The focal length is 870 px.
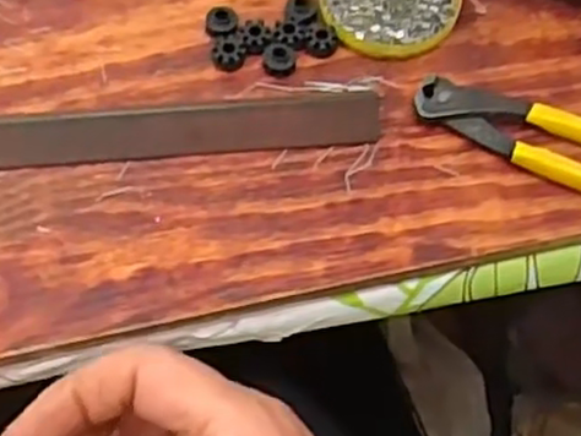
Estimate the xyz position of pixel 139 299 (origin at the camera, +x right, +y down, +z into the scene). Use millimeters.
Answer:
(-76, 41, 438)

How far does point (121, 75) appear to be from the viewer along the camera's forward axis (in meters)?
0.503

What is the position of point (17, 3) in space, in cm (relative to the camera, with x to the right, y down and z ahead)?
(-16.7, -13.2, 53.2)

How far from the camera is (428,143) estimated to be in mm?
481

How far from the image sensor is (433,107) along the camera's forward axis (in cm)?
48.0

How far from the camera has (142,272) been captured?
44.5cm

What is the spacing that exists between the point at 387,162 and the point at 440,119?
40 millimetres

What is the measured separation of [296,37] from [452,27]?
0.095m

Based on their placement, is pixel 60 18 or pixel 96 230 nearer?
pixel 96 230

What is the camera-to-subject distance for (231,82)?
1.650ft

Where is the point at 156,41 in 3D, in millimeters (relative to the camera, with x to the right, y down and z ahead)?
(-80, -105, 515)

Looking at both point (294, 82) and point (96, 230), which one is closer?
point (96, 230)

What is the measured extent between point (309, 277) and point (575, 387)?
2.705 feet

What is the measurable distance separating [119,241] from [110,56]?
0.124 metres

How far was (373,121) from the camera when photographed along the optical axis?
48.1 centimetres

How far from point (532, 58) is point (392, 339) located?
0.711 m

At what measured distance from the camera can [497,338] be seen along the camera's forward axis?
1196 mm

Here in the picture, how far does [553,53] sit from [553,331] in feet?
2.342

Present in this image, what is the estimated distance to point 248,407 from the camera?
0.255 m

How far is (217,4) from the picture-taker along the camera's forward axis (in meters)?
0.528

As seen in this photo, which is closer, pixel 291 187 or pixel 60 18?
pixel 291 187
